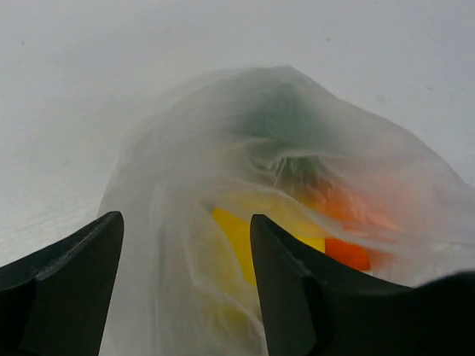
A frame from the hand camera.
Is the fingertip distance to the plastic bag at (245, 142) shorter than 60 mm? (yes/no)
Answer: No.
